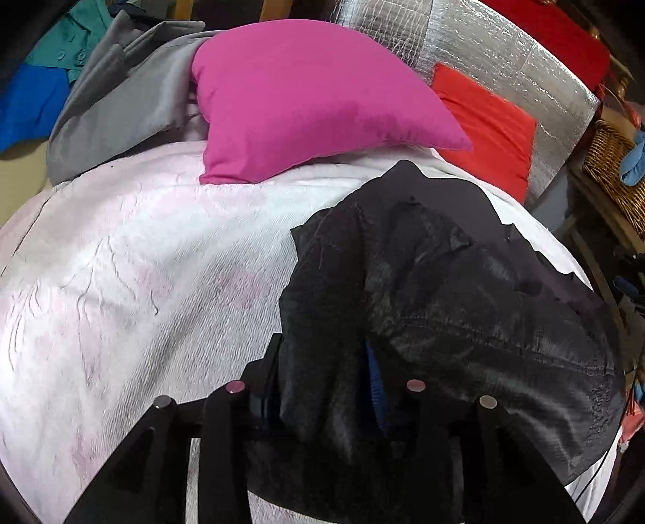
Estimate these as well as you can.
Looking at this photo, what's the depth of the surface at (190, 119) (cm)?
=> 28.7 cm.
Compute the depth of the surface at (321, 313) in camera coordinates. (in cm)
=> 11.4 cm.
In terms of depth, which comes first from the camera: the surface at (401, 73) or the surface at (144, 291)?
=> The surface at (144, 291).
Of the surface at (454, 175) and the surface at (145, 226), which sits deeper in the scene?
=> The surface at (454, 175).
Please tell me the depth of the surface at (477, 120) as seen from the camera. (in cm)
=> 51.0 cm.
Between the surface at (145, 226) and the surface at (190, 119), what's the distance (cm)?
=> 21.9 cm.
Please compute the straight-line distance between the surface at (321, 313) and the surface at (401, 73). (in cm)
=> 39.4 cm.
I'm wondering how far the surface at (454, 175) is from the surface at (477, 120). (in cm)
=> 34.7 cm.
